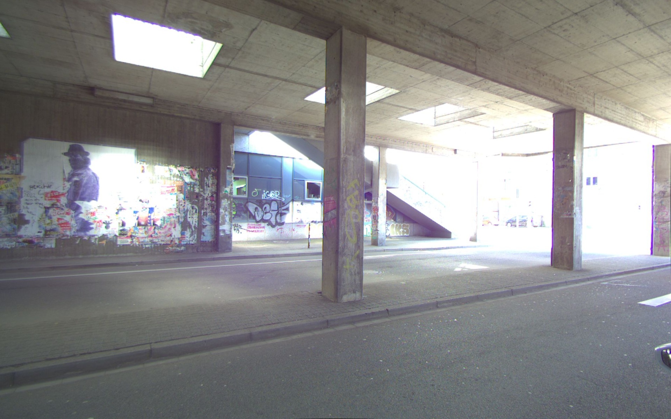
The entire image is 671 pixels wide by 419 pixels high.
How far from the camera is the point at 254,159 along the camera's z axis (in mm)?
16594

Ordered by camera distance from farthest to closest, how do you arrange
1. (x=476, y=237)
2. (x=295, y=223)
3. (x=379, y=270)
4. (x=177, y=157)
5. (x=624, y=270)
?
(x=476, y=237), (x=295, y=223), (x=177, y=157), (x=624, y=270), (x=379, y=270)

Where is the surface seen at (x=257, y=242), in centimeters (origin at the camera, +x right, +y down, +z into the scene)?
(-347, 128, 1487)

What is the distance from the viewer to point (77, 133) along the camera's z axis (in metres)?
10.3

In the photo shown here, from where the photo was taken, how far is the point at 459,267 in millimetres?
9212

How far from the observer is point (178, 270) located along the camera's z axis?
27.8 ft

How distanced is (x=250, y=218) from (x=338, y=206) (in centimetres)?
1210

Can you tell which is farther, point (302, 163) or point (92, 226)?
point (302, 163)

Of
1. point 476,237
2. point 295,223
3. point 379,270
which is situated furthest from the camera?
point 476,237

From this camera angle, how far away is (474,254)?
12556mm

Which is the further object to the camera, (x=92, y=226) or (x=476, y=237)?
(x=476, y=237)

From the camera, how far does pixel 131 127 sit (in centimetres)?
1097

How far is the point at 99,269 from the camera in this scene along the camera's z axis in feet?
28.3

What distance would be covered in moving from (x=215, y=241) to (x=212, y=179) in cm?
214

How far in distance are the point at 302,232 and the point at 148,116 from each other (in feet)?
29.3

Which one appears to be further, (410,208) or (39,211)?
(410,208)

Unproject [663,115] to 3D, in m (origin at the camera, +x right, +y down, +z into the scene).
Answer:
(11.08, -3.15, 11.70)

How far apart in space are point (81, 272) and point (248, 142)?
965cm

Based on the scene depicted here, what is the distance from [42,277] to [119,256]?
2.99 metres

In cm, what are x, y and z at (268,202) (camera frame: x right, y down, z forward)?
(-345, -46, 1709)

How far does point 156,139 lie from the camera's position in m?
11.3

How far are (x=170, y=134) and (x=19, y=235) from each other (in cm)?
493

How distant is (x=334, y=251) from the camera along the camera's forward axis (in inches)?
206
